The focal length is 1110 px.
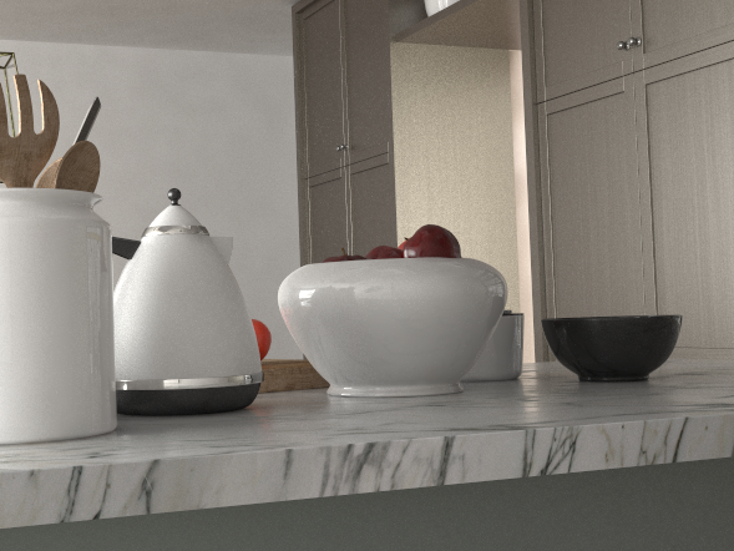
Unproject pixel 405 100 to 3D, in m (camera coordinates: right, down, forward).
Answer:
(0.16, -0.73, 4.62)

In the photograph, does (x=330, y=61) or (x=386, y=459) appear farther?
(x=330, y=61)

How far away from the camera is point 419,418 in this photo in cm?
101

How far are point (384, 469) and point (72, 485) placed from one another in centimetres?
24

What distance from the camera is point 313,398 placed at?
4.18 feet

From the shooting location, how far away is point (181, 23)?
577 cm

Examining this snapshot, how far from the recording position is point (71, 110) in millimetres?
6056

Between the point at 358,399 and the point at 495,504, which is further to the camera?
the point at 358,399

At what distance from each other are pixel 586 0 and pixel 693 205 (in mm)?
796

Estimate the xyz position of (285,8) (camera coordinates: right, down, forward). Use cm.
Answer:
(-41, -136, 560)

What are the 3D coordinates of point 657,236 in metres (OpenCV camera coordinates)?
(0.82, -0.11, 3.22)

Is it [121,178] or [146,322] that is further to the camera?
[121,178]

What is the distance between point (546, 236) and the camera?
3.68 m

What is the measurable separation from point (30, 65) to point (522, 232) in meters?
2.91

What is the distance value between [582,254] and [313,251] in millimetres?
2130

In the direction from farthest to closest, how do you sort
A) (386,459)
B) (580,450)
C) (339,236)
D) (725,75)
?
1. (339,236)
2. (725,75)
3. (580,450)
4. (386,459)

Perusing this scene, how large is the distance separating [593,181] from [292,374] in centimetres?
224

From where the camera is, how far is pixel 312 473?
0.81 m

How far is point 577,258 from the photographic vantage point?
11.7 feet

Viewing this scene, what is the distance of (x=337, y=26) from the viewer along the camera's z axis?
16.8 feet

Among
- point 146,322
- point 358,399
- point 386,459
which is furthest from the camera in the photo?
point 358,399

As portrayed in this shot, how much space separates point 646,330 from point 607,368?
7 cm

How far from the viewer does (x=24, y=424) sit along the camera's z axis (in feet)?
2.86
